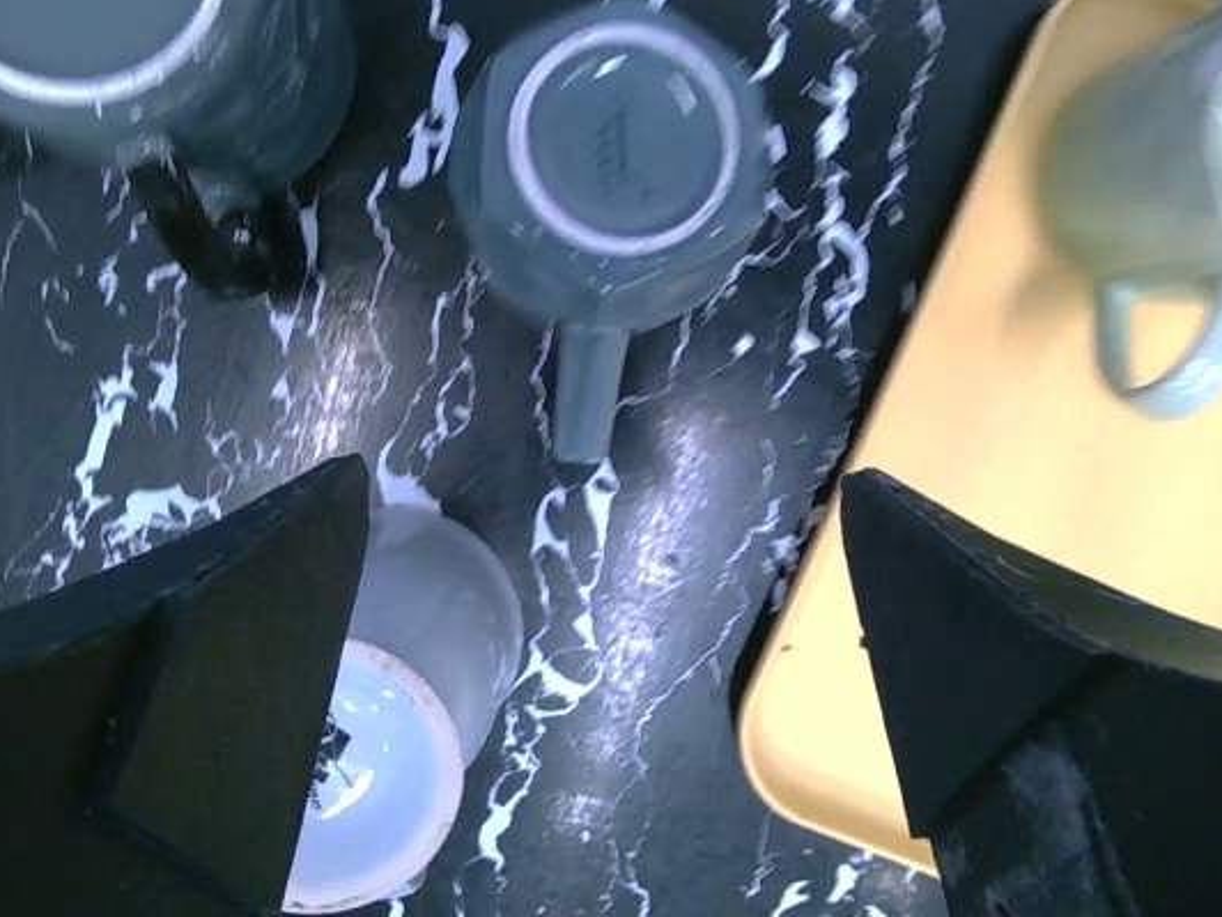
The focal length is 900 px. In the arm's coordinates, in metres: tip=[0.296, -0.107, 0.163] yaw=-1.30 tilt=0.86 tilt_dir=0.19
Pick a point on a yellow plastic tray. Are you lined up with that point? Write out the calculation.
Yellow plastic tray: pixel (1216, 513)
Spot straight below the gripper: (576, 442)
Offset right in the image ≈ 0.229 m
Offset up in the image ≈ -0.029 m
Image right, in the arm's axes = (cos(yaw), sin(yaw)) = (cos(-1.30), sin(-1.30)) = (0.267, -0.964)
Image up, in the arm's axes = (-sin(yaw), cos(yaw)) = (0.964, 0.267)
Move = offset right * image right + offset up * image up = 0.229 * (0.267, -0.964) + (-0.029) * (0.964, 0.267) = (0.033, -0.228) m
Target = tip + move = (0.296, -0.107) + (0.033, -0.228) = (0.329, -0.335) m
Length of the move = sqrt(0.033^2 + (-0.228)^2) = 0.230 m
Lined up (within 0.02 m)? 0.230 >= 0.02, so no
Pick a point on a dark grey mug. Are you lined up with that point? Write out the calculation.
Dark grey mug: pixel (607, 182)
Spot straight below the gripper: (576, 442)
Offset right in the image ≈ 0.002 m
Offset up in the image ≈ 0.057 m
Image right, in the arm's axes = (cos(yaw), sin(yaw)) = (cos(-1.30), sin(-1.30)) = (0.267, -0.964)
Image up, in the arm's axes = (-sin(yaw), cos(yaw)) = (0.964, 0.267)
Move = offset right * image right + offset up * image up = 0.002 * (0.267, -0.964) + 0.057 * (0.964, 0.267) = (0.055, 0.013) m
Target = tip + move = (0.296, -0.107) + (0.055, 0.013) = (0.351, -0.094) m
Length of the move = sqrt(0.055^2 + 0.013^2) = 0.057 m
Lined up (within 0.02 m)? 0.057 >= 0.02, so no
